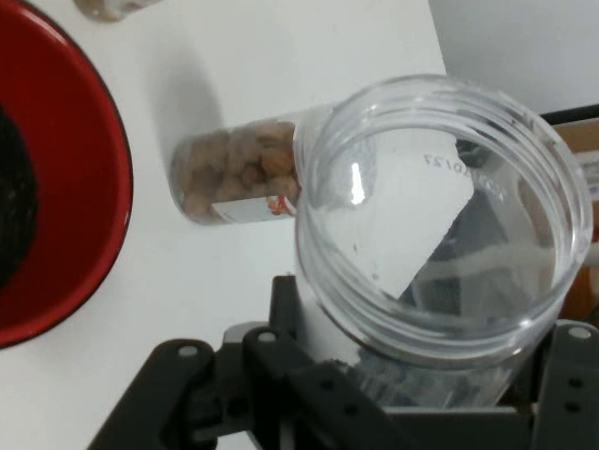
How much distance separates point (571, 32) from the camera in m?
1.032

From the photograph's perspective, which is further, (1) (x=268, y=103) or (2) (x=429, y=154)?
(1) (x=268, y=103)

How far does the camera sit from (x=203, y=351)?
0.456 ft

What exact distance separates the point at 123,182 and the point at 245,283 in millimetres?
174

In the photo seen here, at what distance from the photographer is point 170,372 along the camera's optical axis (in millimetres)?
129

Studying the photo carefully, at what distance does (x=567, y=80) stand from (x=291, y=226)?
2.453 feet

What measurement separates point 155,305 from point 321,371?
30.4 cm

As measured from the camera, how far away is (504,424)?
11.5 centimetres

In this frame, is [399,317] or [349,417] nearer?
[349,417]

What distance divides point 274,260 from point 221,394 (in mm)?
370

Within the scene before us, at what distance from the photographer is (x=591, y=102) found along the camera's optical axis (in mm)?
1084

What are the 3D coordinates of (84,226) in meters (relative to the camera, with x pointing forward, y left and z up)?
(0.319, 0.105, -0.001)

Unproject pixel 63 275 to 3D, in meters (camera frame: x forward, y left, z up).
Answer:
(0.304, 0.110, -0.023)

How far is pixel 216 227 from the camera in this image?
17.96 inches

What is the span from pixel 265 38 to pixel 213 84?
0.257 feet

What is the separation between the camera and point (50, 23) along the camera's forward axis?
29.8cm

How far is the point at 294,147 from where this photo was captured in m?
0.366

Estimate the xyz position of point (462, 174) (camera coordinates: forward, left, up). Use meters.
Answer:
(0.183, -0.045, 0.014)

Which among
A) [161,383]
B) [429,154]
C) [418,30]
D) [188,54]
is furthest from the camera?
[418,30]

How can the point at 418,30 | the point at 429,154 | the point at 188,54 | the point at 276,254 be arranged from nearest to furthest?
the point at 429,154 → the point at 188,54 → the point at 276,254 → the point at 418,30

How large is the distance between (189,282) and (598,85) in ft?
2.873

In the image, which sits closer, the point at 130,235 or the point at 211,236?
the point at 130,235

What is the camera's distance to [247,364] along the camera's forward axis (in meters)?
0.139
